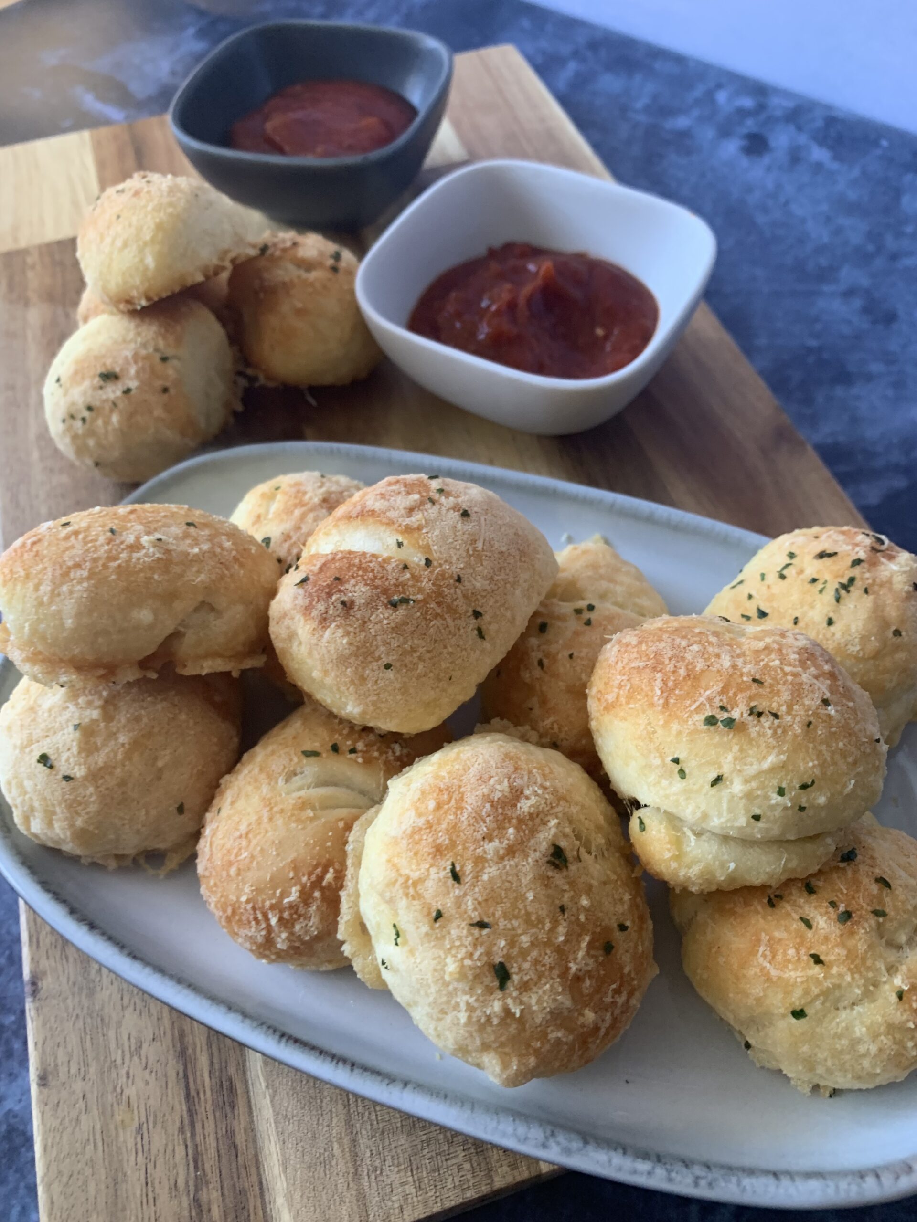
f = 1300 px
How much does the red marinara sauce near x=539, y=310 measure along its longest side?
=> approx. 6.2 cm
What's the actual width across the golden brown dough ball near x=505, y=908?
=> approx. 5.3 cm
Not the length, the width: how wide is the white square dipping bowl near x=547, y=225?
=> approx. 9.4 cm
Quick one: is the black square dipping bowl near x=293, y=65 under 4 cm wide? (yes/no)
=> no
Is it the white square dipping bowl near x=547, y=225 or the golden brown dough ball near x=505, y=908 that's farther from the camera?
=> the white square dipping bowl
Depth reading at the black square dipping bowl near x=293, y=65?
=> approx. 39.4 cm
